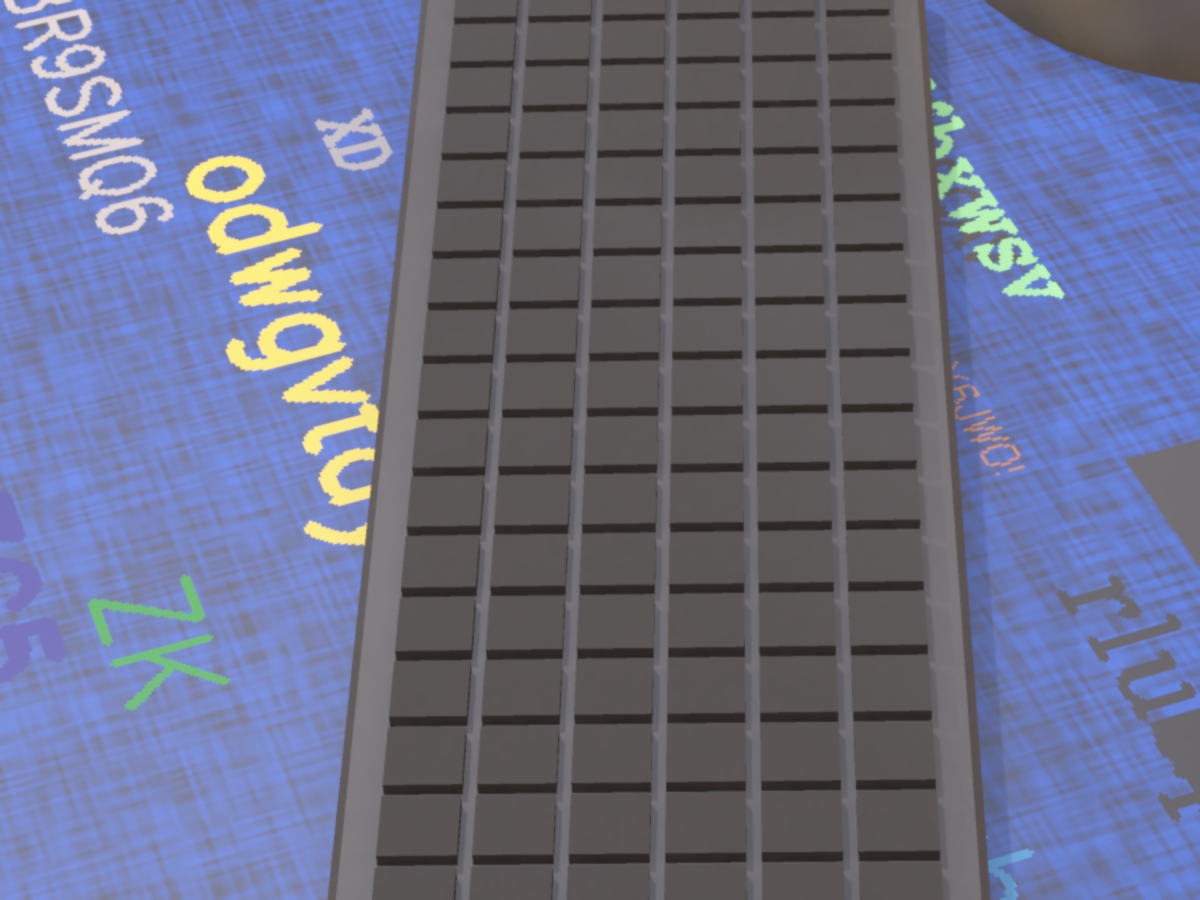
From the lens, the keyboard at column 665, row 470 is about 80.3 centimetres away.
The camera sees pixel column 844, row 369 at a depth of 82.2 centimetres.
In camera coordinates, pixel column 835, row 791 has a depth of 72.6 centimetres.
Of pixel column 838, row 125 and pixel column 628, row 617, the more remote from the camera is pixel column 838, row 125.
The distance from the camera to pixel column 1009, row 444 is 82.6 centimetres.
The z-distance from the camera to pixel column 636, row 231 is 86.2 centimetres.
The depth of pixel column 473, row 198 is 87.4 centimetres.
